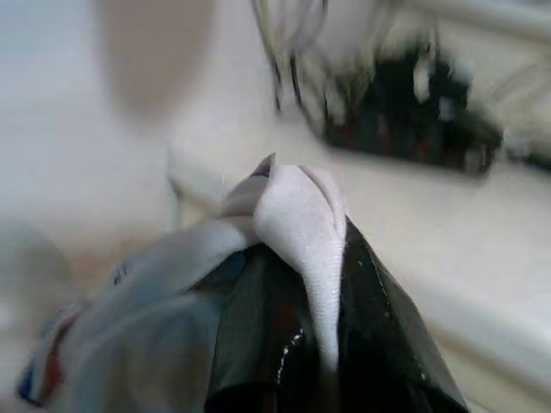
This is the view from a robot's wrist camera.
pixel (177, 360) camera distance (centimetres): 8.0
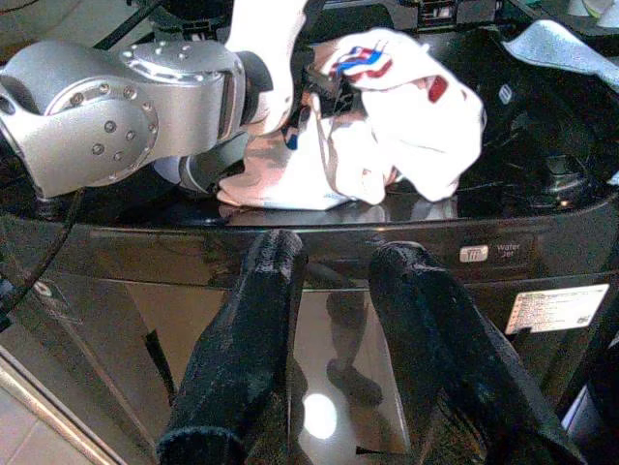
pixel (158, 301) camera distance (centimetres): 35.3
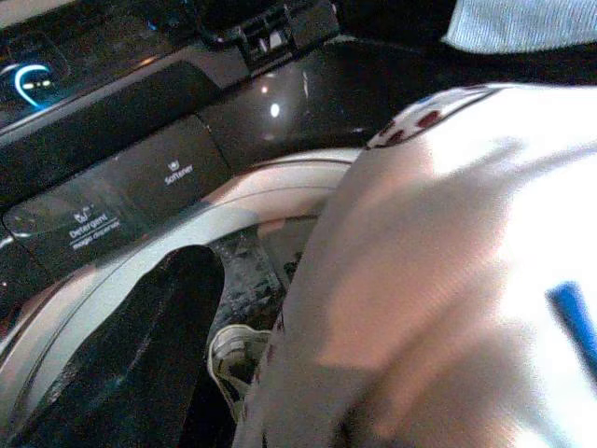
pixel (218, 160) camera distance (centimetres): 32.5
